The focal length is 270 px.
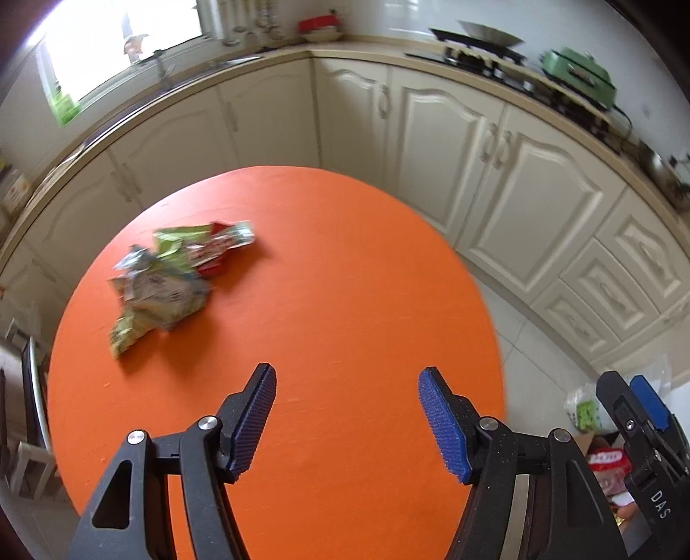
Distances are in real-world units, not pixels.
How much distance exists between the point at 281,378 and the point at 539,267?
91.5cm

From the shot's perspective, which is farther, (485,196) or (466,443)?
(485,196)

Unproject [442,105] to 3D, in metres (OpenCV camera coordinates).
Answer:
(0.284, -0.584, 0.605)

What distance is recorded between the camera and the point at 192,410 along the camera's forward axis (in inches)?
7.18

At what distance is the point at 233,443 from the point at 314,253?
0.205m

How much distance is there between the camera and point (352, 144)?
0.985m

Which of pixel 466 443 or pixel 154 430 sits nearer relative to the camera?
pixel 466 443

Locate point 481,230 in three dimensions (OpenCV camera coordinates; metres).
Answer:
(0.478, -0.253, 0.852)

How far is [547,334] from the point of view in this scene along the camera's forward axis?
87.4 cm

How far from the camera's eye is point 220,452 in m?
0.066

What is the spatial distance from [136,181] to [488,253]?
49.40 inches

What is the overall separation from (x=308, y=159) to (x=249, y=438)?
1.258 metres

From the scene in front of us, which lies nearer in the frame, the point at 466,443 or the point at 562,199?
the point at 466,443

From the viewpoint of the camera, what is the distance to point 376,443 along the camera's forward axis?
0.172 meters

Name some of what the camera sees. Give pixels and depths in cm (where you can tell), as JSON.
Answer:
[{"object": "chair", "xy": [30, 387]}, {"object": "round orange table", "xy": [345, 280], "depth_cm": 23.7}]

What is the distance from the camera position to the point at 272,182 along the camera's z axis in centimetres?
31.3

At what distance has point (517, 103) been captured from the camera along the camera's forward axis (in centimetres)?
44.2

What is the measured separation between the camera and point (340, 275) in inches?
9.44
